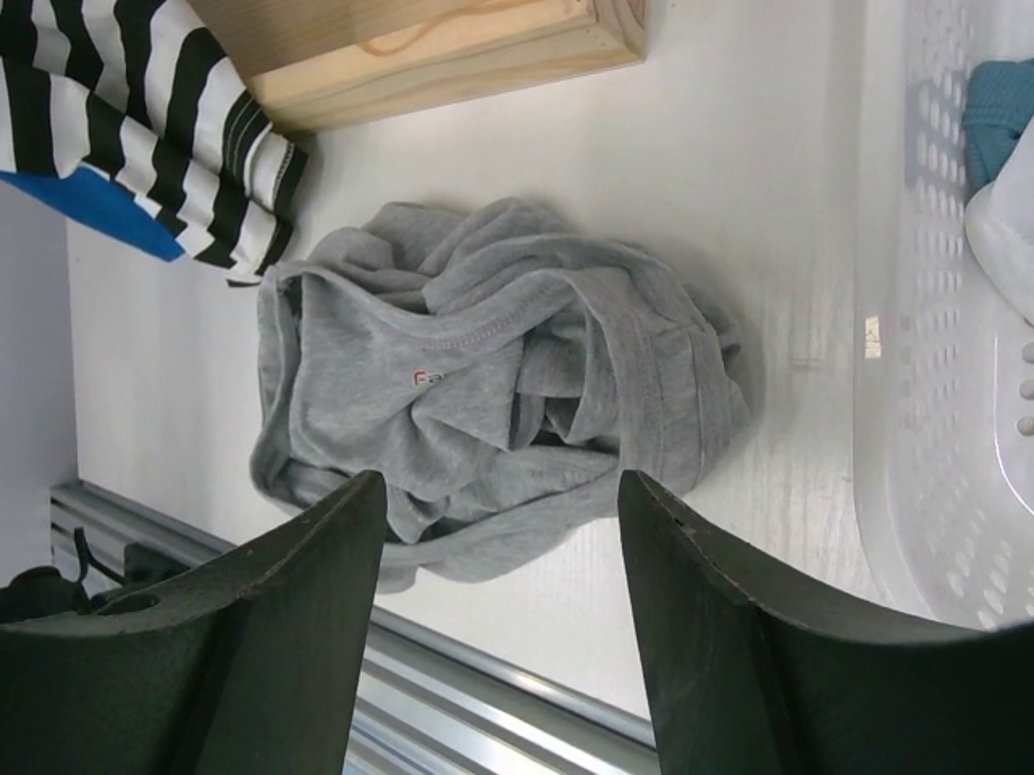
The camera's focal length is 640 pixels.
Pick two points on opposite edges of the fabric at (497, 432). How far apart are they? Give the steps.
Real size ≈ 17.7 cm
Edges: (473, 217), (513, 568)
Size in pixels = √((513 − 473)² + (568 − 217)²) = 353 px
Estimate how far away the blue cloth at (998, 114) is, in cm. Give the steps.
Real size ≈ 3.2 cm
Edges: (998, 62), (998, 171)
Size in pixels = 171 − 62 = 109 px
Depth = focal length × real size ÷ size in pixels = 640 × 3.2 ÷ 109 = 18.8 cm
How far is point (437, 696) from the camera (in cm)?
37.9
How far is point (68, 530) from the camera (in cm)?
70.1
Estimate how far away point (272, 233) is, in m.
0.405
